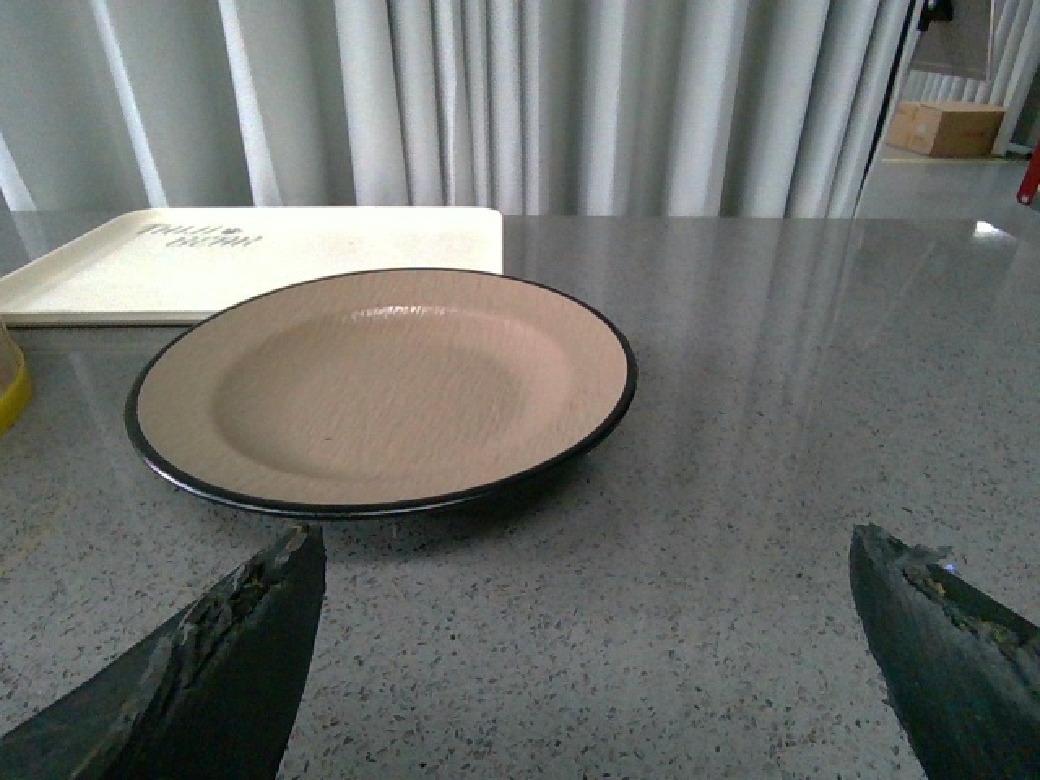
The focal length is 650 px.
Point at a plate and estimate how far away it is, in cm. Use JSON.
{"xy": [374, 394], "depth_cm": 33.3}
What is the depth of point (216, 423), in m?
0.280
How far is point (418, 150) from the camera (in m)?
0.670
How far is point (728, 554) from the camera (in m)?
0.259
